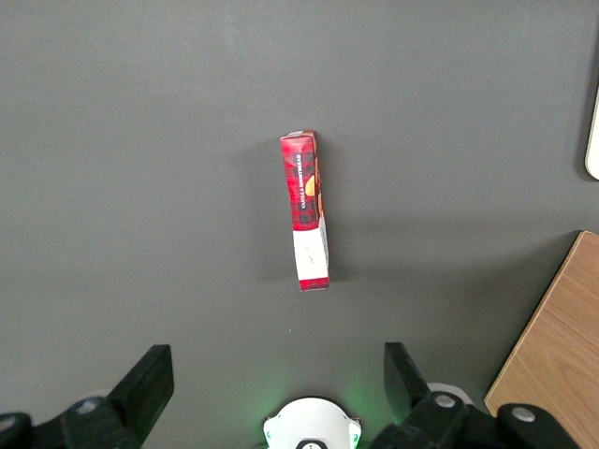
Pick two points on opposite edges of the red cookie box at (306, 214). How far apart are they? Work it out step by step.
Physical span ≈ 21.4 cm
Edge pixels: (296, 132), (315, 288)
Span in the image = √((315 - 296)² + (288 - 132)²) = 157 px
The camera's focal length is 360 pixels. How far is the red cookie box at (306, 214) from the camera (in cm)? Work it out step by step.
Distance = focal length × physical span / span in the image = 360 × 21.4 / 157 = 49.1 cm
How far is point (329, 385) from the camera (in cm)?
68.3
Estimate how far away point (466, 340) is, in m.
0.641
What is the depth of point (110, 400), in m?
0.112
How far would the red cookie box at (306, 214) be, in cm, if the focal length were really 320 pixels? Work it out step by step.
Distance = focal length × physical span / span in the image = 320 × 21.4 / 157 = 43.6 cm
